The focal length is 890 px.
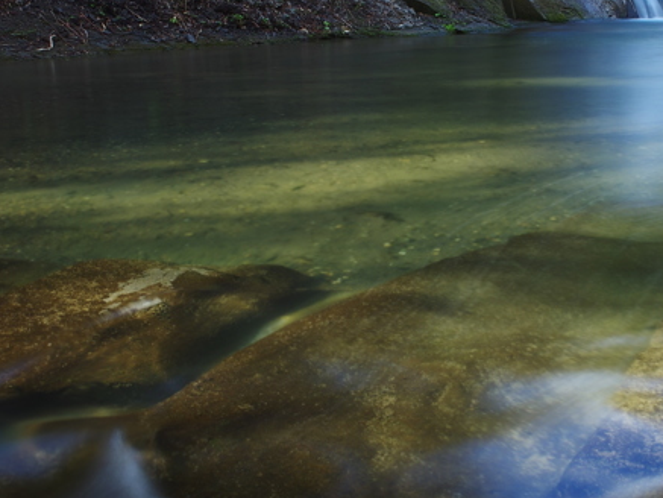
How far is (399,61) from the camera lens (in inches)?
390

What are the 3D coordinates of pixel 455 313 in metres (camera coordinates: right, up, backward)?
(0.39, -0.20, -2.77)

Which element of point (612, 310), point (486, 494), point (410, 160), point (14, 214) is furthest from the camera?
point (410, 160)

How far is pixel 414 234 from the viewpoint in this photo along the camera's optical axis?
360cm

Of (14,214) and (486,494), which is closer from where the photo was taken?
(486,494)

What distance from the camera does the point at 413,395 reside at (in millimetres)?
2272

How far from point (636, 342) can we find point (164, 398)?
4.23 ft

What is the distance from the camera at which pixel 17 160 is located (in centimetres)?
537

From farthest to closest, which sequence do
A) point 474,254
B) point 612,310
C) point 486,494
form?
point 474,254 → point 612,310 → point 486,494

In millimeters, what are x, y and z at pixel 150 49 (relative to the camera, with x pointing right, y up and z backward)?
(-2093, 2391, -11123)

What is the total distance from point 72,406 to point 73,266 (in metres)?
1.14

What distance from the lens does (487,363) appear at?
7.91 ft

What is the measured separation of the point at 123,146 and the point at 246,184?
55.1 inches

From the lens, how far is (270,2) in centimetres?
1230

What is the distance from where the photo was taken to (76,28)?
10.9 metres

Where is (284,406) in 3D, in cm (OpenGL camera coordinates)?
(-11, -39, -229)

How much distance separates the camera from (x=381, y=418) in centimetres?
218

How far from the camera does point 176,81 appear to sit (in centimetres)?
857

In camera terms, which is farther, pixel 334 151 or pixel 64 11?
pixel 64 11

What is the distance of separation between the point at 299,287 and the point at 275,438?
1.00 meters

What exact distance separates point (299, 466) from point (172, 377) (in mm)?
611

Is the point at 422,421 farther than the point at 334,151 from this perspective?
No

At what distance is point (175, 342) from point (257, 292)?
0.43m
